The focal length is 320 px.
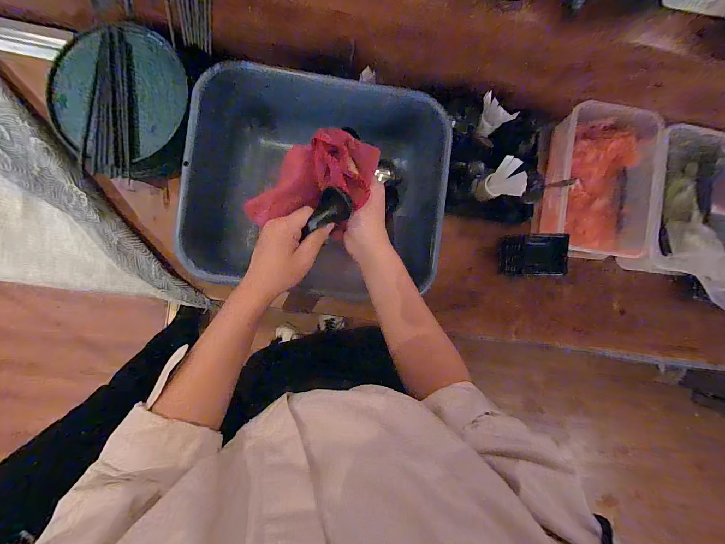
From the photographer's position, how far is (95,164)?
0.48m

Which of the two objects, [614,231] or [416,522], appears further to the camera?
[614,231]

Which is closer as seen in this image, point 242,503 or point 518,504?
point 518,504

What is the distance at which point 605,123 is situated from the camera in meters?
0.58

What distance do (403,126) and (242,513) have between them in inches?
21.36

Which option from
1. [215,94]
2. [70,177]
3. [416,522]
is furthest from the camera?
[70,177]

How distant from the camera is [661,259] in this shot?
0.57m

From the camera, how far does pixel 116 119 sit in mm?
487

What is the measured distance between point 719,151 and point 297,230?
0.83m

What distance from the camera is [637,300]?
0.60 m

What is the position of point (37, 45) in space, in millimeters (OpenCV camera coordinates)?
(-592, -412, 581)

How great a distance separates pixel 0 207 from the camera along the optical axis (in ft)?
1.80

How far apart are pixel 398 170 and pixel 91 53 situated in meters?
0.51

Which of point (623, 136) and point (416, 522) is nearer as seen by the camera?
point (416, 522)

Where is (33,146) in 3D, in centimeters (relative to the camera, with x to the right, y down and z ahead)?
(-54.4, -20.8, 52.7)

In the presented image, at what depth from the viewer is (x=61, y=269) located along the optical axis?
55.2cm

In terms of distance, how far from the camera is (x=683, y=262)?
0.58 metres

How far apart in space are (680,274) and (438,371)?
0.51m

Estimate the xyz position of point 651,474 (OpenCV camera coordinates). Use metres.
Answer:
(0.464, 0.326, 0.512)

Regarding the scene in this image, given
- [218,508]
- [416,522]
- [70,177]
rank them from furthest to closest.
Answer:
[70,177] → [218,508] → [416,522]

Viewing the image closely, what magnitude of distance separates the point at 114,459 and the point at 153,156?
421mm

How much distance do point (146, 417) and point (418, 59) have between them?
590mm

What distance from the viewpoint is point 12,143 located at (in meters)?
0.52
